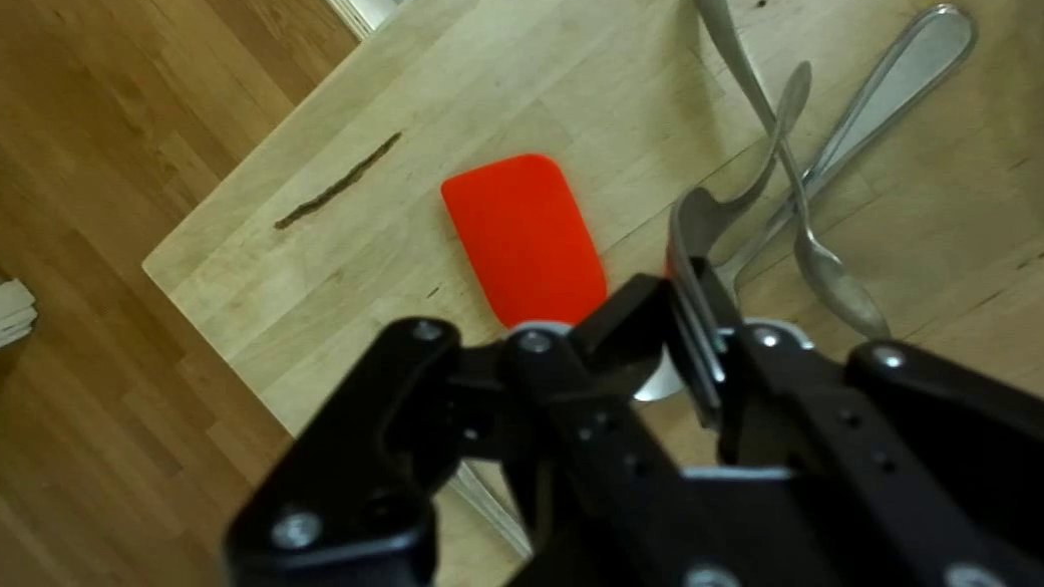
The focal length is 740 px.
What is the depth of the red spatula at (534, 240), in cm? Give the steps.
Physical size ≈ 5.6 cm
Opposite edges: (472, 268), (584, 219)
Size in pixels = √((584 − 472)² + (268 − 219)²) = 122 px
Distance = focal length × physical size / size in pixels = 740 × 5.6 / 122 = 34.0 cm
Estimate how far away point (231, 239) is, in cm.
36.8
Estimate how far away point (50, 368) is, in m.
1.726
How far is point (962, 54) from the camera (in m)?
0.272
